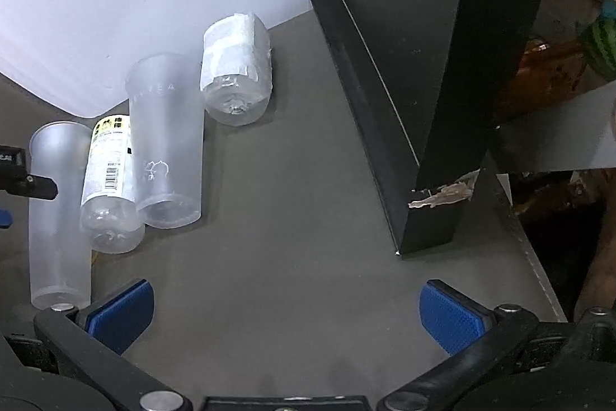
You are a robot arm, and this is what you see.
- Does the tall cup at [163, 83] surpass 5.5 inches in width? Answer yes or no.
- No.
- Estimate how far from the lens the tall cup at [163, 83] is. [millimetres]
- About 321 millimetres.
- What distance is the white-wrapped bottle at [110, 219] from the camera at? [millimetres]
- About 311 millimetres.
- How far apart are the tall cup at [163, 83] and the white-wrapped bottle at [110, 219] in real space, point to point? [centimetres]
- About 11.8 centimetres.
